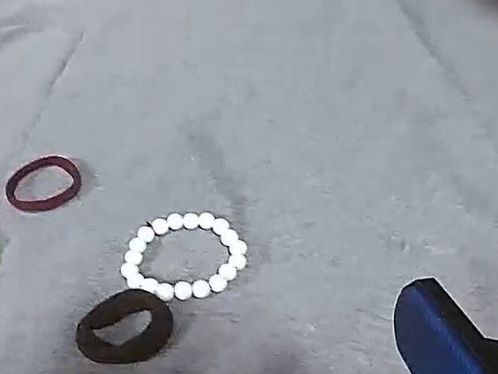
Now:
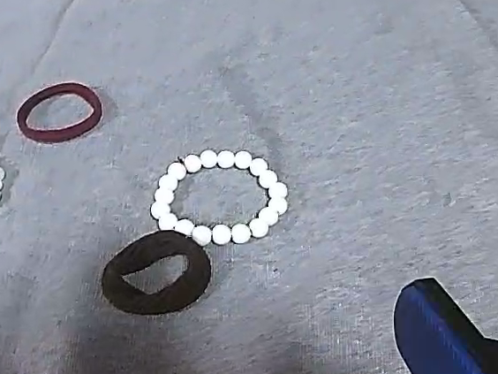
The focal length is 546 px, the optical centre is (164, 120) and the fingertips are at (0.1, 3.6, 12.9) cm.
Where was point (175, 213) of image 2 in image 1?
[142, 273]
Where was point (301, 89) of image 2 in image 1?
[267, 149]
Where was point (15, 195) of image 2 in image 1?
[5, 261]
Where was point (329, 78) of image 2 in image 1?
[295, 135]
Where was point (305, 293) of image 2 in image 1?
[260, 341]
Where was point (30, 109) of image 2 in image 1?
[18, 181]
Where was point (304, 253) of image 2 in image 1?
[260, 304]
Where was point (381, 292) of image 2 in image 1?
[332, 337]
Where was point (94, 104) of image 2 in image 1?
[74, 175]
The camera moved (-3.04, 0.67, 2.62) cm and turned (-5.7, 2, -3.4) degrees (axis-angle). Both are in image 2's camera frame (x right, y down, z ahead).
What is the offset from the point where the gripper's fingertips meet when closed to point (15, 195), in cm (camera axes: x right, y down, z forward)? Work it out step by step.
In image 1: (5, 261)
Lens distortion: too large to triangulate
Estimated depth ~ 30.1 cm
Right of the camera ~ -8.5 cm
Down from the camera ~ 4.3 cm
From the fingertips = (right, down, depth) - fingertips = (-8.5, 4.3, 30.1) - (0.1, 3.6, 12.9) = (-8.6, 0.7, 17.2) cm
Between the fingers? no
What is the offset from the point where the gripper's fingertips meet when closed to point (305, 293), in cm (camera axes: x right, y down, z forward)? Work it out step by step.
In image 1: (260, 341)
Lens distortion: large, but it has little effect on this depth
Without the rotation = (260, 341) rotated by (5.7, -2, 3.4) degrees = (226, 284)
Shift in x = 226 - 305 = -79 px
Pixels from centre = 226 - 164 = 62 px
Depth = (focal length * move right - pixels from centre * move ahead) / shift = (546 * (-3.04) - 62 * 2.62) / (-79) = (-1659.84 - 162.44) / (-79) = -1822.28 / (-79) = 23.1 cm
Right of the camera ~ 6.3 cm
Down from the camera ~ 7.7 cm
From the fingertips = (right, down, depth) - fingertips = (6.3, 7.7, 23.1) - (0.1, 3.6, 12.9) = (6.2, 4.1, 10.2) cm
Between the fingers? no
